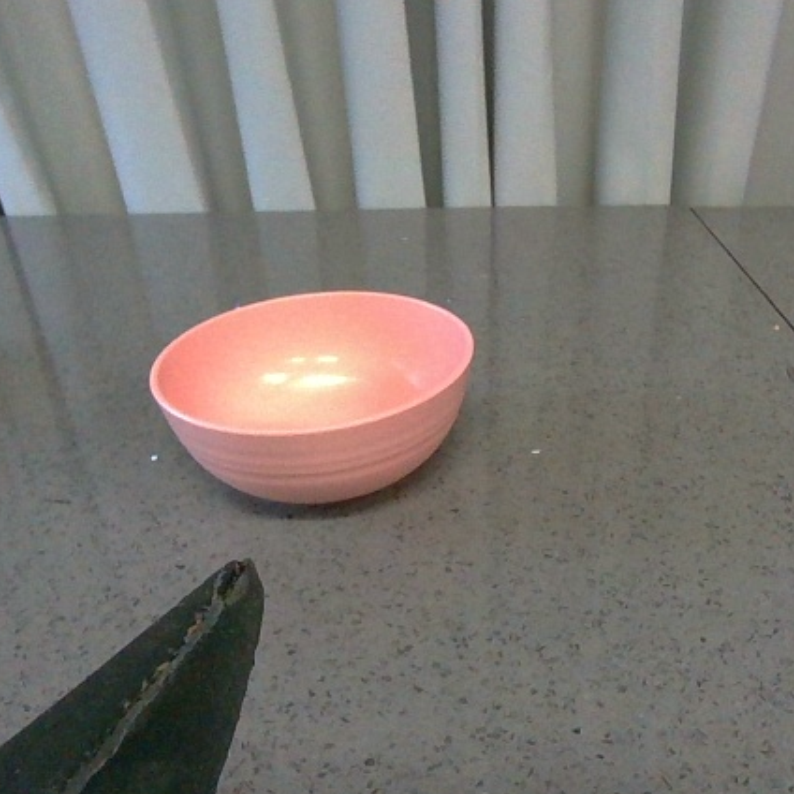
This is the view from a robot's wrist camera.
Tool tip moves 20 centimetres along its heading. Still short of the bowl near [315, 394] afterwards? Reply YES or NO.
YES.
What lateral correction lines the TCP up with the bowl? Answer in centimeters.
9.6 centimetres to the left.
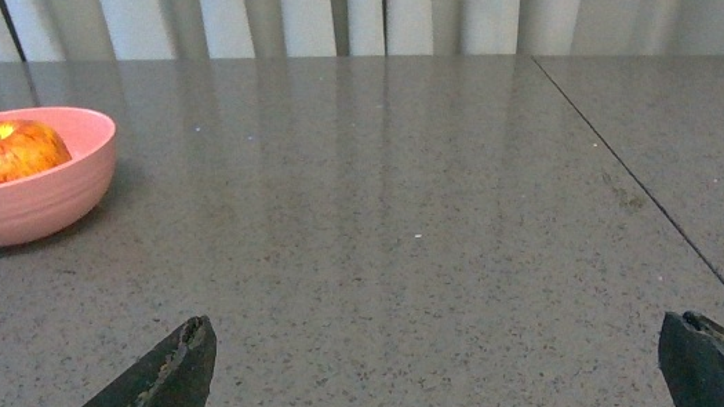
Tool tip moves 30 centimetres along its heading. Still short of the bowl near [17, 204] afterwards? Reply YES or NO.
NO.
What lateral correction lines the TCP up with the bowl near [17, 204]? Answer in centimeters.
20.6 centimetres to the left.
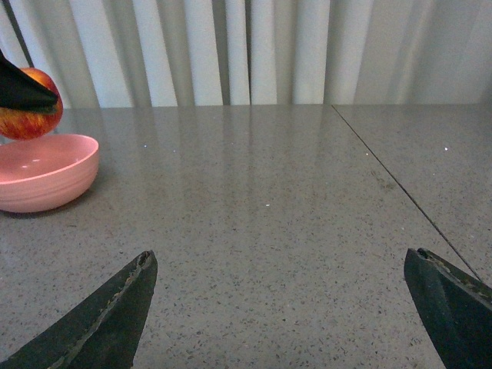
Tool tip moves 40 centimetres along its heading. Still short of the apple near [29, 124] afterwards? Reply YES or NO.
NO.
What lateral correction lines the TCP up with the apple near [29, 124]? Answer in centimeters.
21.0 centimetres to the left.
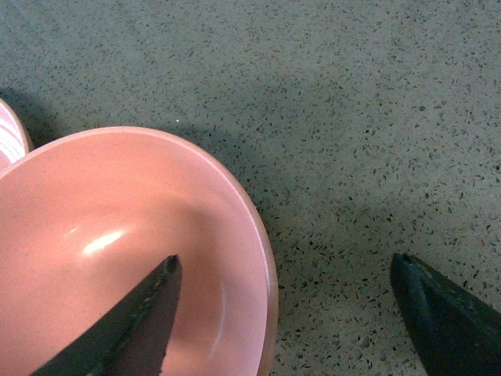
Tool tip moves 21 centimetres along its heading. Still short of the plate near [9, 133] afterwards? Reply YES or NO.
NO.
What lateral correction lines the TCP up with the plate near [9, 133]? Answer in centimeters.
15.6 centimetres to the left.
